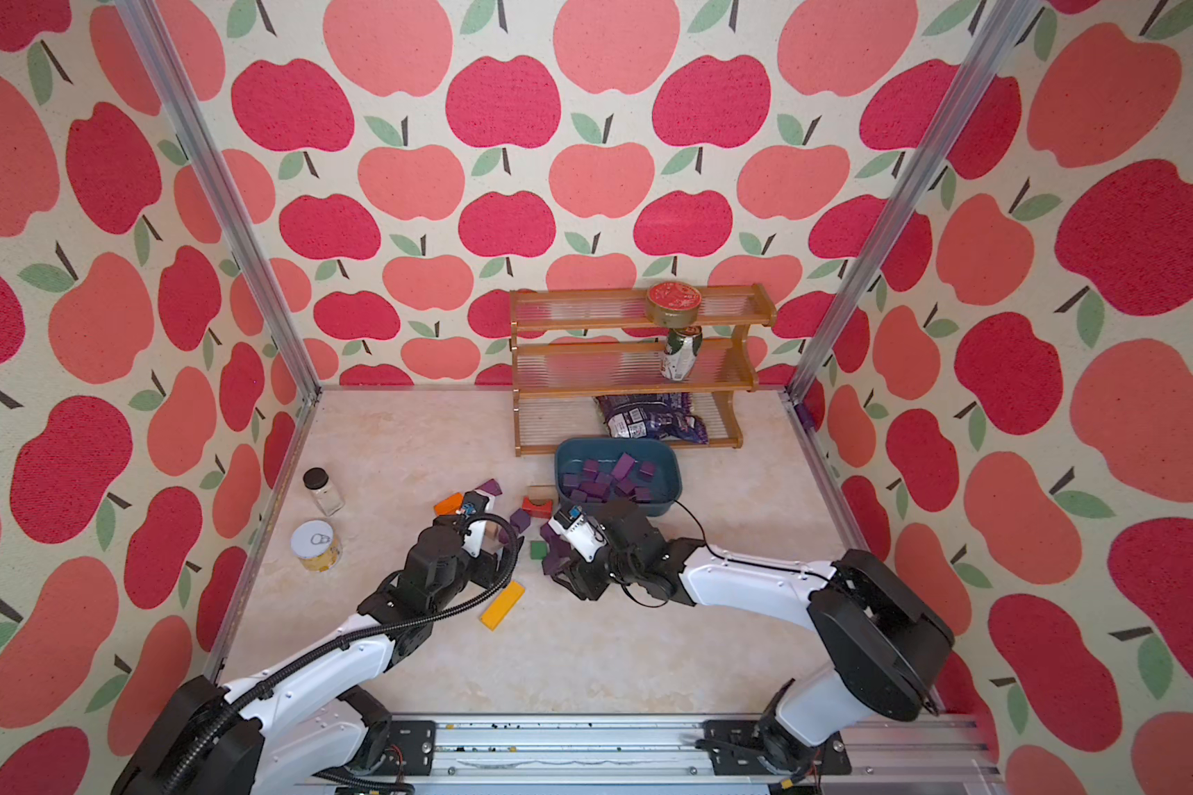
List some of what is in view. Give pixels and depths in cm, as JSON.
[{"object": "aluminium base rail", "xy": [444, 775], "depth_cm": 73.9}, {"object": "yellow can white lid", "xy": [314, 543], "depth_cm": 91.0}, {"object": "glass jar black lid", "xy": [317, 480], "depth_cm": 94.6}, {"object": "purple snack bag", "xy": [625, 416], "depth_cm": 108.5}, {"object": "small green white bottle", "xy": [682, 347], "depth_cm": 96.3}, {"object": "teal plastic storage bin", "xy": [635, 476], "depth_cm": 106.4}]
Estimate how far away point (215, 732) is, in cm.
42.0
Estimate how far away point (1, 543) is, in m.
0.533
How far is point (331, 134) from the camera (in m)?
0.845
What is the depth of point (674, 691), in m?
0.807
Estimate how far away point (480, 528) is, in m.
0.738
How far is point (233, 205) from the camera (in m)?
0.905
